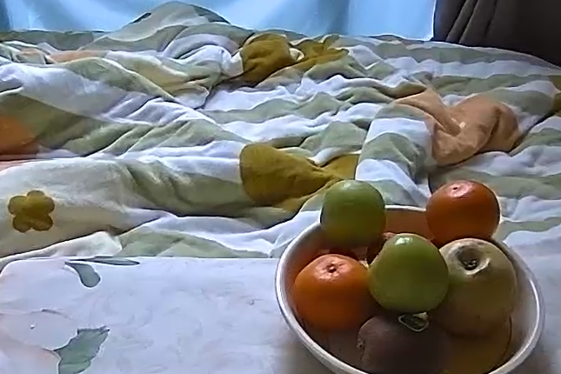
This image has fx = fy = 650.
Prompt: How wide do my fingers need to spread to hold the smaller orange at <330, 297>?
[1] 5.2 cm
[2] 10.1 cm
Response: 1

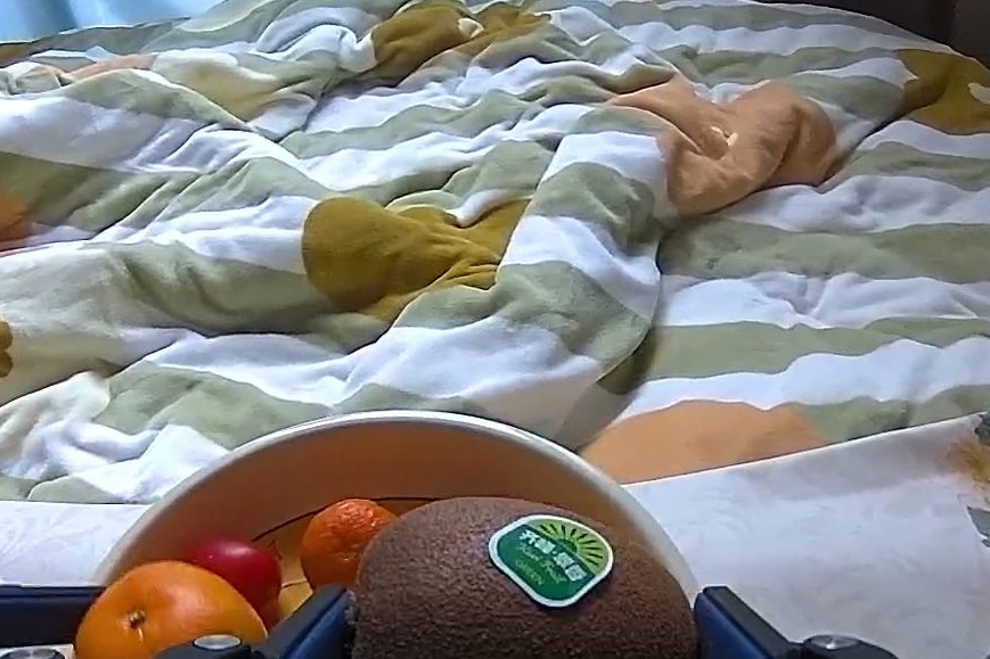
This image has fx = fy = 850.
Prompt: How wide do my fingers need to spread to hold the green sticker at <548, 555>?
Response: 1.6 cm

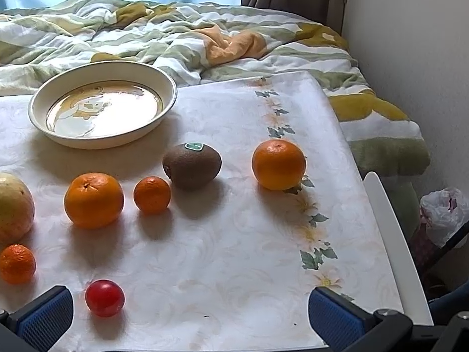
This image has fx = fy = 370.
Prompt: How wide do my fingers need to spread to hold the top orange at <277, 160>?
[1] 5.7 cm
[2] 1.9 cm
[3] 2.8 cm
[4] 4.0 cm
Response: 1

